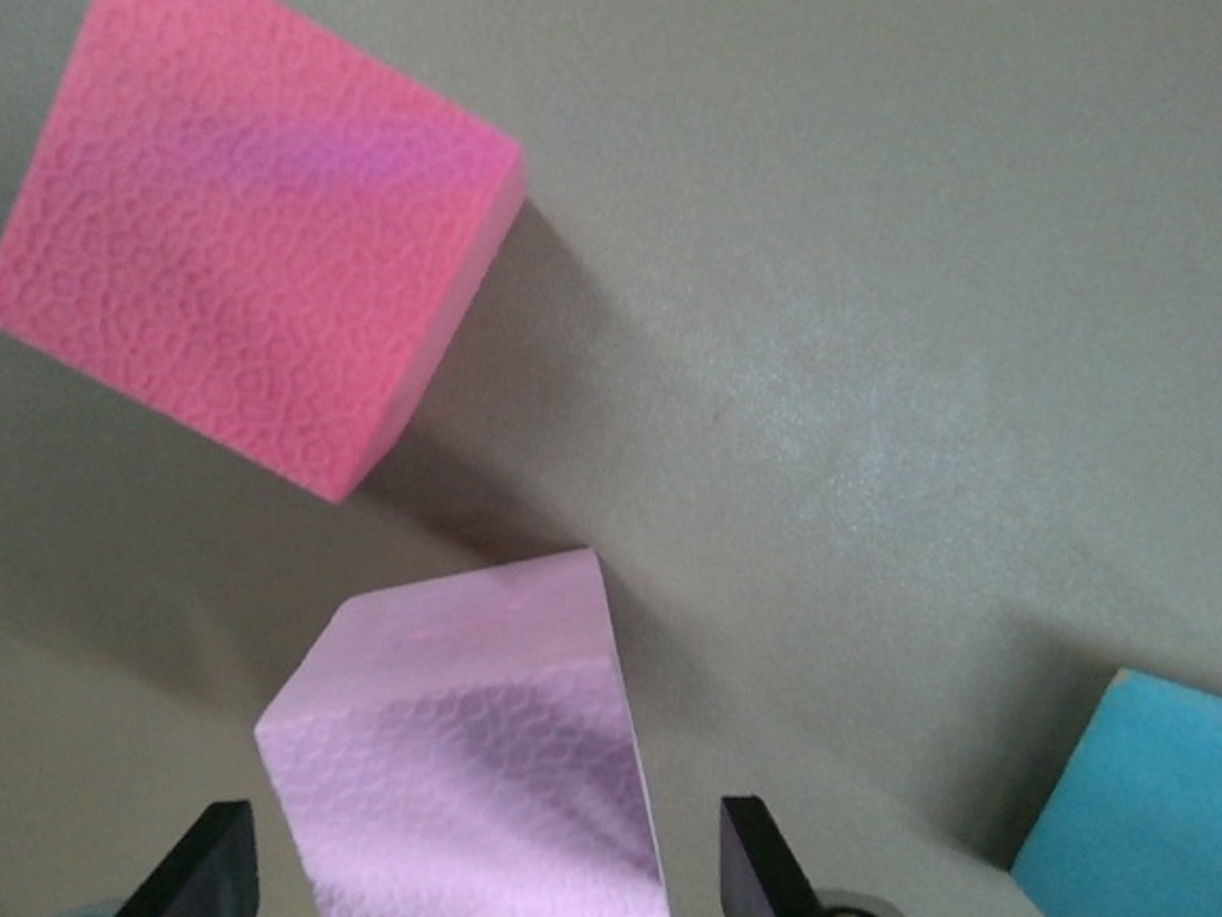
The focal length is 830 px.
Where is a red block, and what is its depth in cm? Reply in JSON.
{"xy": [252, 222], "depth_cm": 11.3}
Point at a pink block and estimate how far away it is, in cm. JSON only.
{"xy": [476, 822], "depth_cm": 13.1}
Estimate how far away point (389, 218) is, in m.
0.113
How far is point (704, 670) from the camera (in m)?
0.194
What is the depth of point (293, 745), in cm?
12.8
